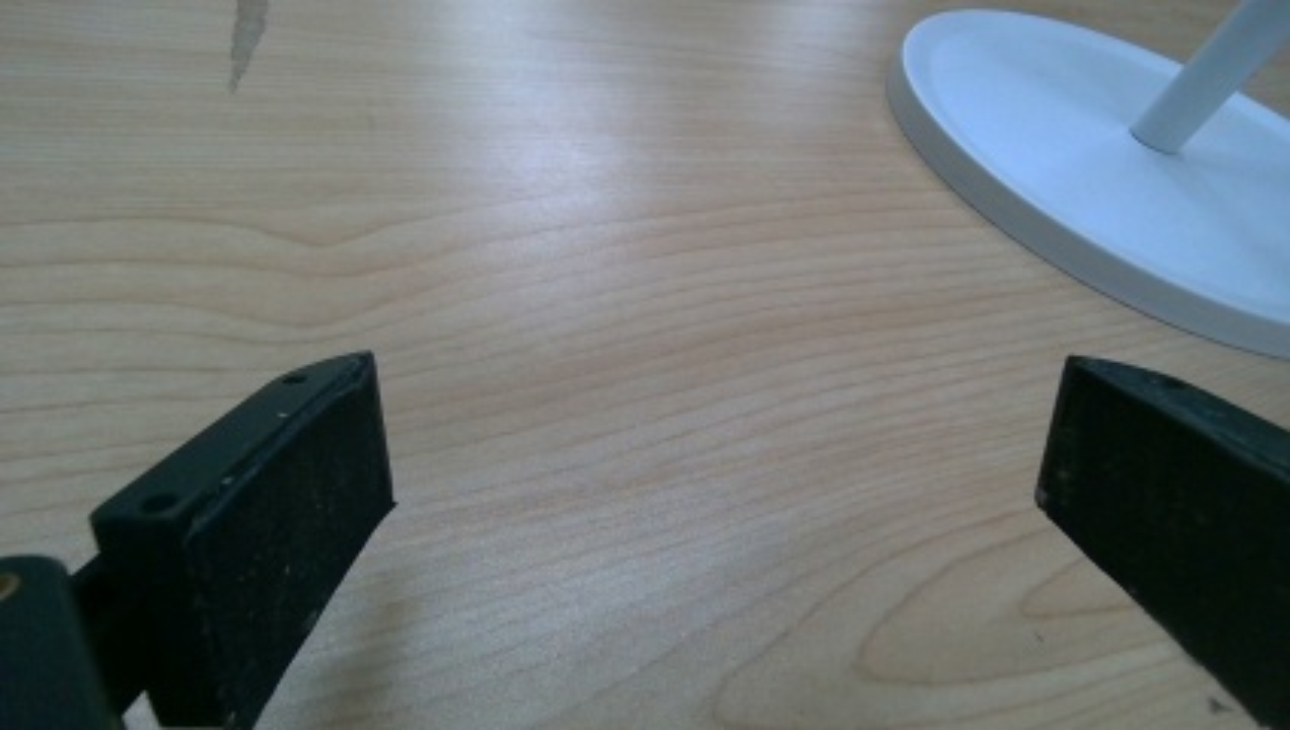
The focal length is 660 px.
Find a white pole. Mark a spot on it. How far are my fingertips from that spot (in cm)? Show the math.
Where the fingertips would meet: at (705, 402), depth ≈ 11.2 cm
White pole: at (1251, 34), depth ≈ 22.0 cm
Forward = object depth - fingertip depth = 22.0 - 11.2 = 10.8 cm
Right of the fingertips ≈ 19.4 cm
Down from the fingertips ≈ -11.7 cm
Straight-line distance = √(forward² + right² + down²) = √(10.8² + 19.4² + (-11.7)²) = 25.1 cm
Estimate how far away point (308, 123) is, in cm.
17.8
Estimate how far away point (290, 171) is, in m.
0.165
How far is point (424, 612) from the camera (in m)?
0.106
